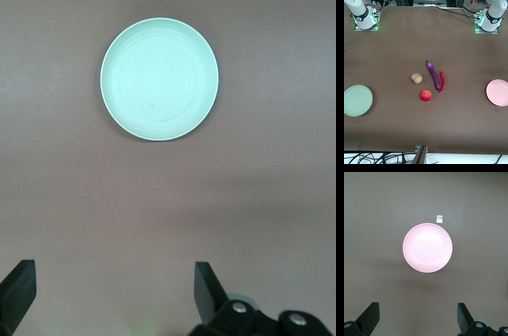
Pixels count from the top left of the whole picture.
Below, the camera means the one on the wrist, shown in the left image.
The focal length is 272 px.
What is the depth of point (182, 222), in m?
0.59
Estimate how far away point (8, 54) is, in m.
0.53
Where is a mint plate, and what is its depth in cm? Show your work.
Position in the image: (160, 78)
Endpoints: (159, 17), (159, 141)
Size in the image = 141 - 17 = 124 px
Actual size ≈ 23.0 cm
Depth = focal length × actual size / size in the image = 272 × 23.0 / 124 = 50.5 cm
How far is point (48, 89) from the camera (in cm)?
54.4
